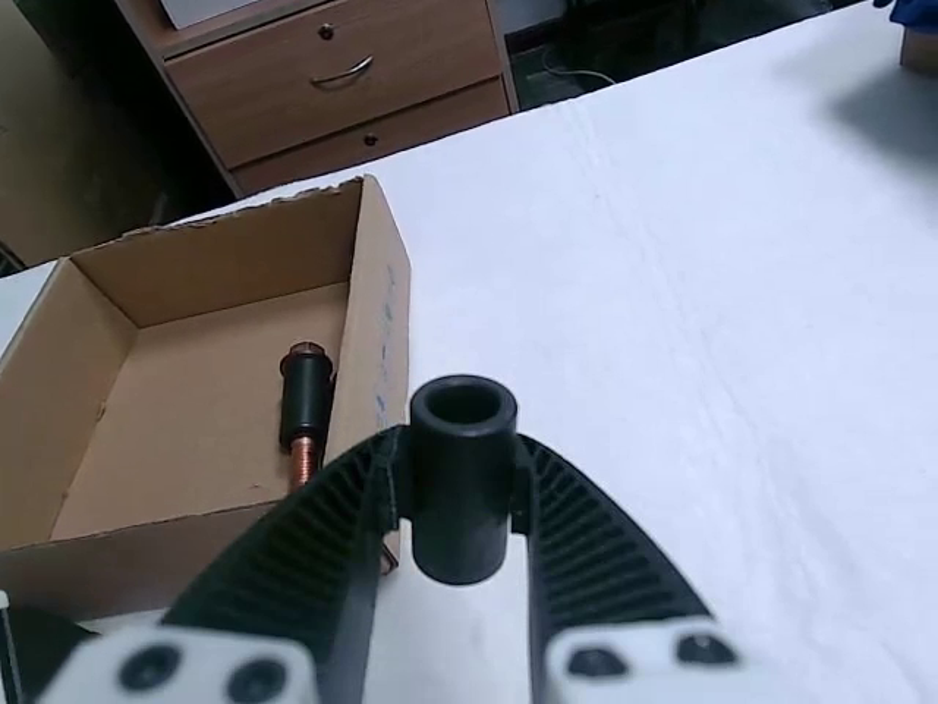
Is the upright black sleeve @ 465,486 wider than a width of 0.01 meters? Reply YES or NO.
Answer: YES
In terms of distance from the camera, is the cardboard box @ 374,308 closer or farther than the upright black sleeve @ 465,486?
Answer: farther
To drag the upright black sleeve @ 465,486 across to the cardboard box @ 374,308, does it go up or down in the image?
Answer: up
